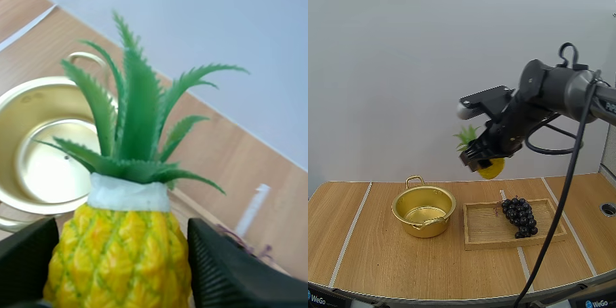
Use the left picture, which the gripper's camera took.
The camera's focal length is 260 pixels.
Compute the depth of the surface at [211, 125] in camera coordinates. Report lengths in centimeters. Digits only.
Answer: 39.6
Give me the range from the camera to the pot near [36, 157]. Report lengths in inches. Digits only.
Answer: 13.3
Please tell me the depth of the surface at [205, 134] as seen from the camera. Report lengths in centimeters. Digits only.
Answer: 38.9
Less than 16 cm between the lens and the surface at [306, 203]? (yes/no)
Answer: no
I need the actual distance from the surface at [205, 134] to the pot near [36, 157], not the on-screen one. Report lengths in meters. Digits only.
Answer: 0.236
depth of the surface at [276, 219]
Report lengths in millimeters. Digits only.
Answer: 349
